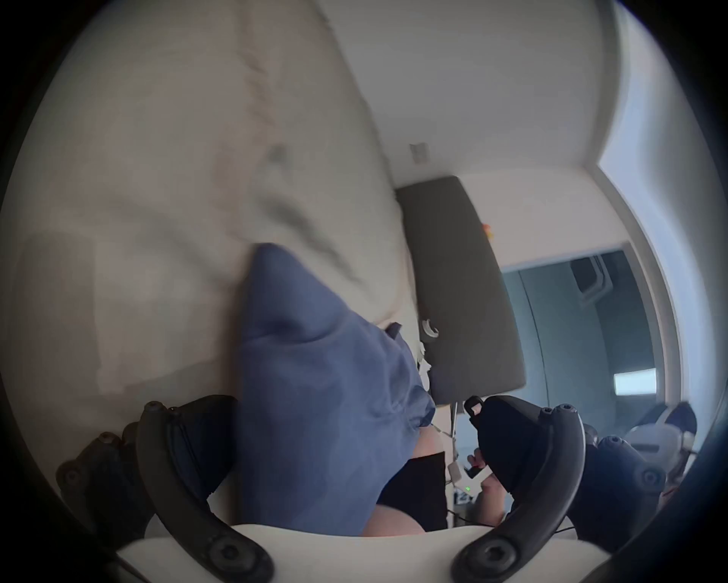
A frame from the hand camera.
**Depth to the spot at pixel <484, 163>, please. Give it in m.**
Approximately 1.27 m.

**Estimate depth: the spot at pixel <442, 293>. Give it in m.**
Close to 1.07 m.

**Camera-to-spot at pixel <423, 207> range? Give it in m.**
Close to 1.34 m.

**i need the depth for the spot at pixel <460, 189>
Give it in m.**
About 1.28 m.

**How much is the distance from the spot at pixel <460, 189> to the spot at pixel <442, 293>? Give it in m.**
About 0.78 m apart.

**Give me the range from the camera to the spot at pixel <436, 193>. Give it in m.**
Approximately 1.34 m.

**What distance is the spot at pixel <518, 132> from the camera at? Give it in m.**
0.98 m.

